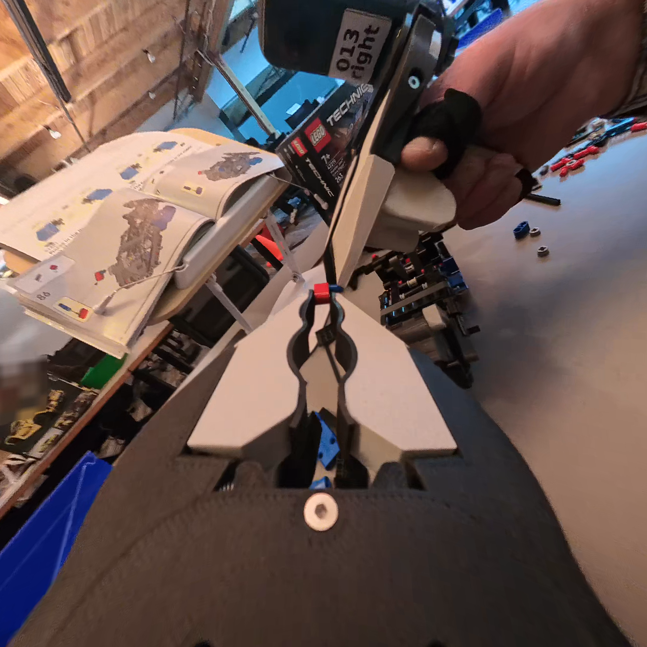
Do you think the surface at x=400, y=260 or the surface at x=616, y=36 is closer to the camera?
The surface at x=616, y=36.
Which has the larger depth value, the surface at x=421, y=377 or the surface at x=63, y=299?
The surface at x=63, y=299.
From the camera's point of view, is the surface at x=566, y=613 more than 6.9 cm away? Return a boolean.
False
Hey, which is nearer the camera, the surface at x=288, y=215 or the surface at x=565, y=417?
The surface at x=565, y=417.
